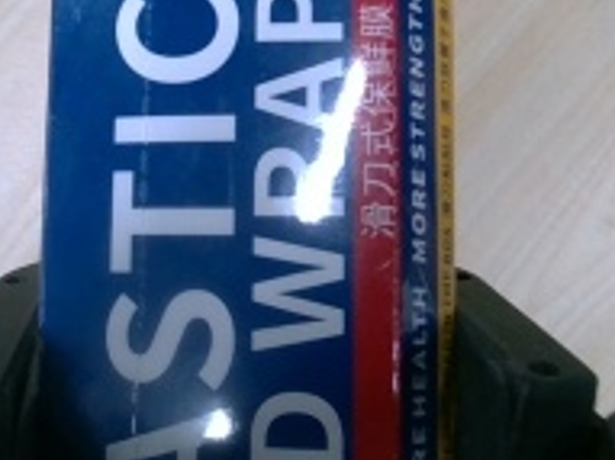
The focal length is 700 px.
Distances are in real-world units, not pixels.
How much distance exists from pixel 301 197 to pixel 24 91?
16.4cm

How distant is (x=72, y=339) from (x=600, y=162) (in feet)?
0.74

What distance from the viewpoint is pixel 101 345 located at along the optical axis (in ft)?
0.25

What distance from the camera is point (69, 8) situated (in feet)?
0.27

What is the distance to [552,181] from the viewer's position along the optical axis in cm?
26.0

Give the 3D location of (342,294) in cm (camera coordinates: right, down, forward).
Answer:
(0.4, 0.7, 8.0)

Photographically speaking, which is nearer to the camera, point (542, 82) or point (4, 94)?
point (4, 94)

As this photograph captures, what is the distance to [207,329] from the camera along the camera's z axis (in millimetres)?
78

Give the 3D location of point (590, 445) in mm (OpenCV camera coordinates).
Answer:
(28, 22, 77)

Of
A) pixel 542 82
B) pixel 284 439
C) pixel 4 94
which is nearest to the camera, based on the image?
pixel 284 439

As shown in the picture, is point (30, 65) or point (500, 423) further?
point (30, 65)

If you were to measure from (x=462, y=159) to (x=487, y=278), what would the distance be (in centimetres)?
4.2

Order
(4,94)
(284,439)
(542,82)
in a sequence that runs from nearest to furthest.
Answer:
(284,439), (4,94), (542,82)

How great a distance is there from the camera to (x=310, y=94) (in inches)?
3.27

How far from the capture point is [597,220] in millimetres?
264

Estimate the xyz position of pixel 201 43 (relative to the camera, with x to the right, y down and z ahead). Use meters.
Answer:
(-0.013, -0.022, 0.083)

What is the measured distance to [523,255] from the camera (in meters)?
0.26

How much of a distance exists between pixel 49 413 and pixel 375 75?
54mm

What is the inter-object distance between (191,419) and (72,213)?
0.03 meters

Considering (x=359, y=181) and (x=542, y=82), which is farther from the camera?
(x=542, y=82)

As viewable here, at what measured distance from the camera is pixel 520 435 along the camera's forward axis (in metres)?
0.08

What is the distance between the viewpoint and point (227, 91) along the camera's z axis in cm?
8.2

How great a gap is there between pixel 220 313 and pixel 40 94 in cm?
16.4
